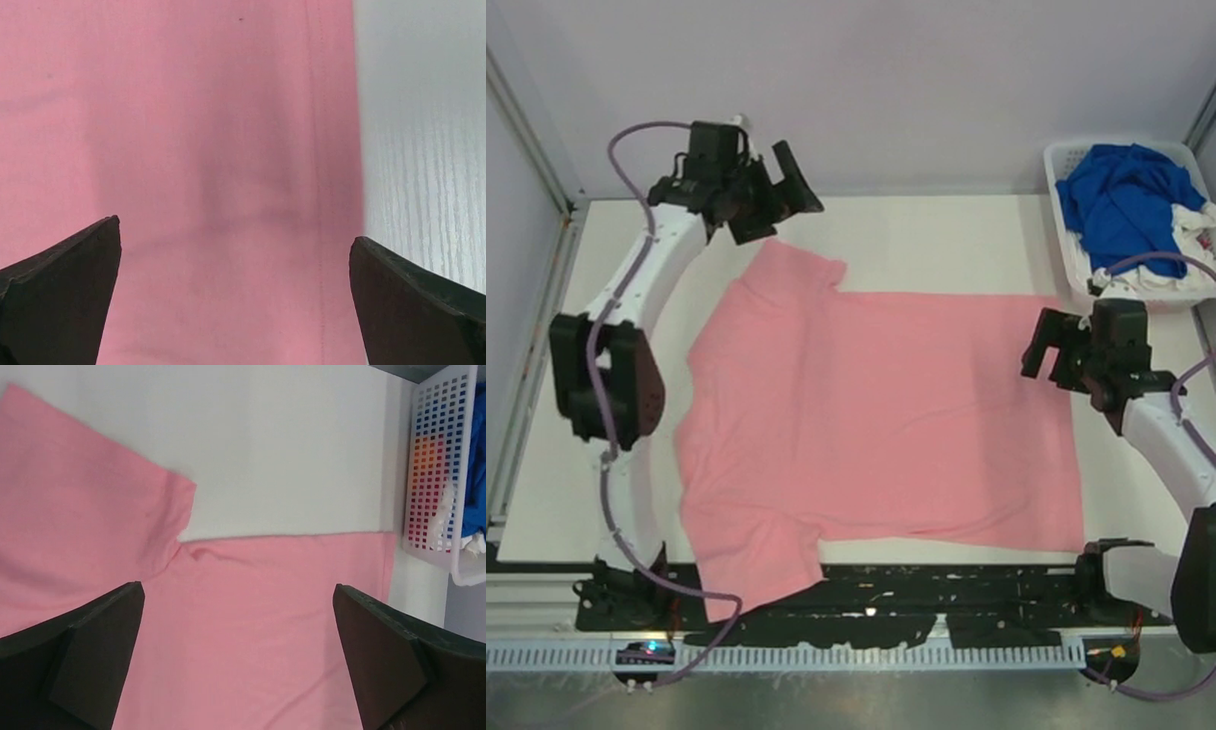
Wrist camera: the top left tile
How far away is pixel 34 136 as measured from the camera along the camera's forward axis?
258 millimetres

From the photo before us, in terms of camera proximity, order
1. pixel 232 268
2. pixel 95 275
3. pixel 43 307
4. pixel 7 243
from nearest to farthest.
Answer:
1. pixel 43 307
2. pixel 95 275
3. pixel 232 268
4. pixel 7 243

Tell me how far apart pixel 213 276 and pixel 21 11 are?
0.201m

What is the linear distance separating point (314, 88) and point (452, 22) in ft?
0.238

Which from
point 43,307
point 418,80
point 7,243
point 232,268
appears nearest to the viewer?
point 43,307

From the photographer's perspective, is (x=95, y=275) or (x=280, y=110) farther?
(x=280, y=110)

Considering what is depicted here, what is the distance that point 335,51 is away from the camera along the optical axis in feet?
0.713

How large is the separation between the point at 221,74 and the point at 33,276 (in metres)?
0.161

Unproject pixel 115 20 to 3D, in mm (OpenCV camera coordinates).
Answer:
(-74, -94, 243)

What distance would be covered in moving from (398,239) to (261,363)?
0.103m

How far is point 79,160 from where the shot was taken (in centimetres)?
25.1

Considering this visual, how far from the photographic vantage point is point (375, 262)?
12.0cm

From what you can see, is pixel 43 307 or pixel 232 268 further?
pixel 232 268

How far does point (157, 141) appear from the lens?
0.787ft

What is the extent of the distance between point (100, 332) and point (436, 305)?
0.324 ft

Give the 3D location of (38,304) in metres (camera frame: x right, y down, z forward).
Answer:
(-0.045, 0.027, 0.090)

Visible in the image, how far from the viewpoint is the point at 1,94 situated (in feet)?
0.858

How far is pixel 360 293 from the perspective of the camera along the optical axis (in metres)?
0.135

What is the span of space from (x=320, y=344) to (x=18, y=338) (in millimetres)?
178

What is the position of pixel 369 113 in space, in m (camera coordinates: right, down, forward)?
(0.064, -0.035, 0.215)

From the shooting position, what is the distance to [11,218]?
0.264 m

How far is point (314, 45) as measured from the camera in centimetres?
21.9

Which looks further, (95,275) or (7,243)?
(7,243)
